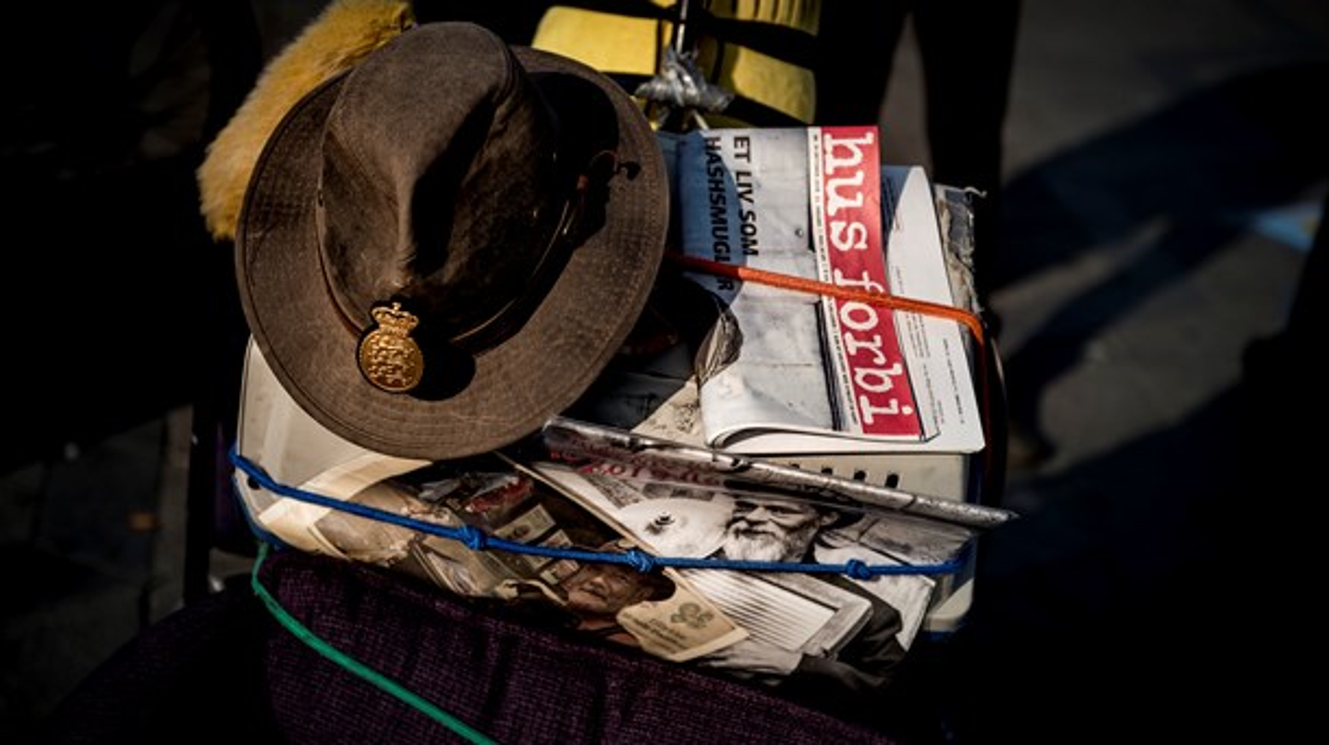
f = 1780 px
Edge to edge, how wide is the brown felt hat in meters?
=> 0.3
